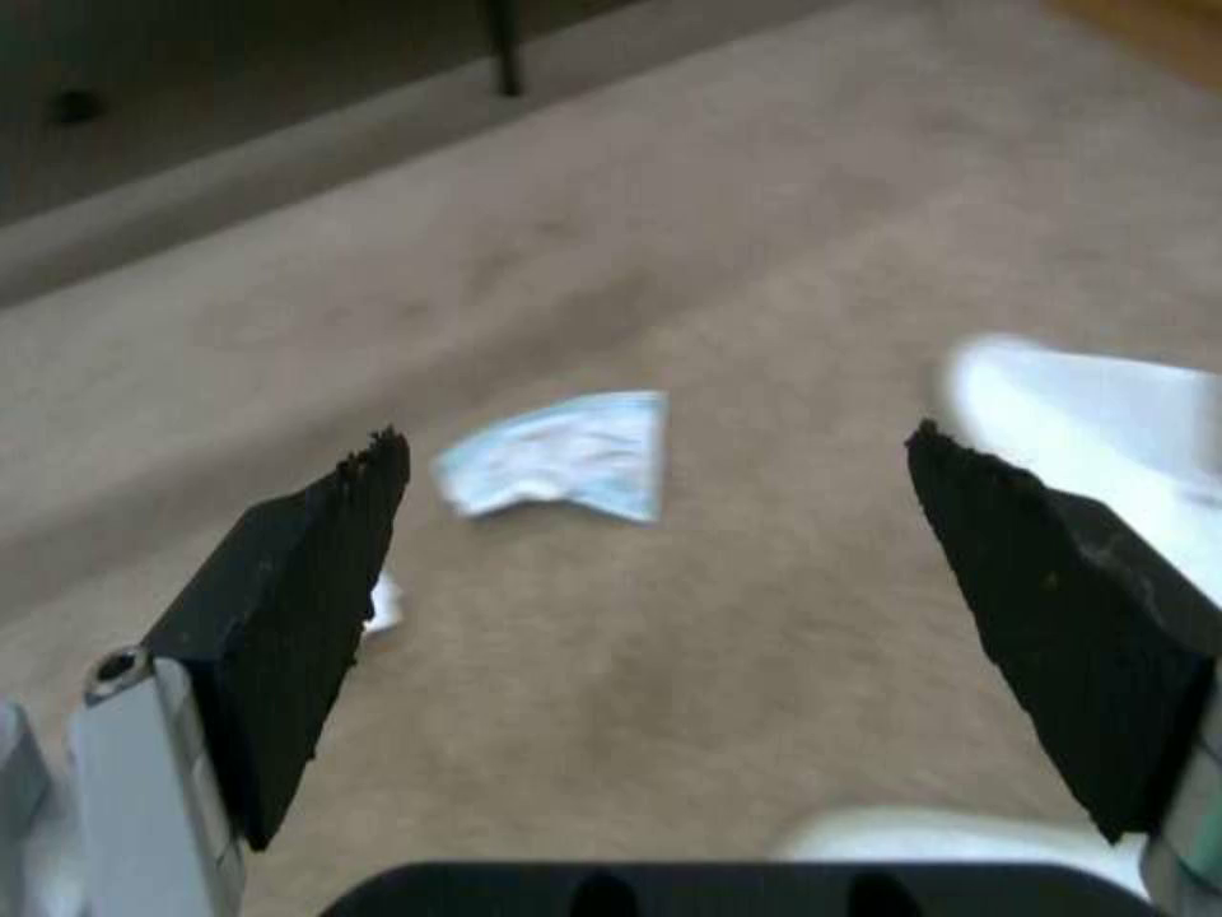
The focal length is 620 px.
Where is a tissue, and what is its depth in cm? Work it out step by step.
Location: (561, 452)
Endpoints: (444, 450), (665, 458)
Span in the image = sqrt((665 - 444)^2 + (458 - 450)^2) = 221 px
Actual span ≈ 16.0 cm
Depth = focal length * actual span / span in the image = 620 * 16.0 / 221 = 44.9 cm
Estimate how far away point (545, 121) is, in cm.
70.5
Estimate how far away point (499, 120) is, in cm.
71.8
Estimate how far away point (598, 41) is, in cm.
79.8
